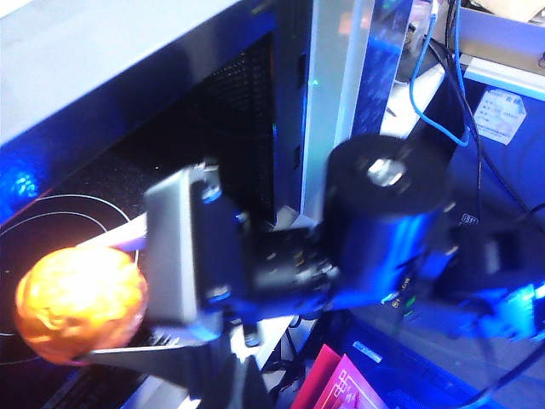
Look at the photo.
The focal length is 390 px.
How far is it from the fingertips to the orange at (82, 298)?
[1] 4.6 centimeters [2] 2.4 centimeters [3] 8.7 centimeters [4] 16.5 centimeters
4

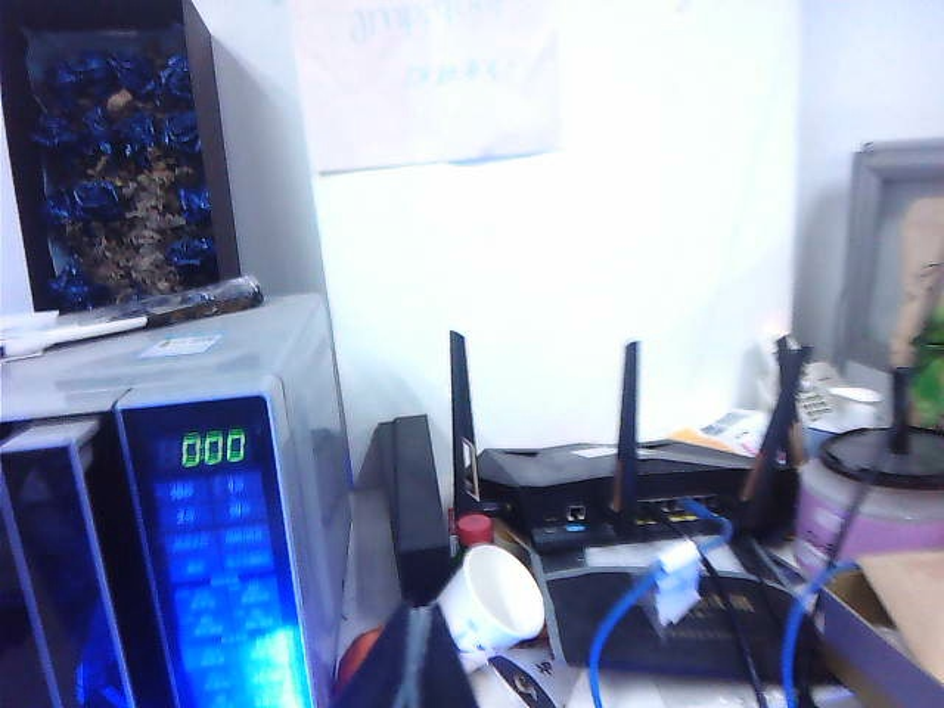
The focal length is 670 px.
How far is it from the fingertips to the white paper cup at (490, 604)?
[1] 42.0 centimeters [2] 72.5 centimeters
1

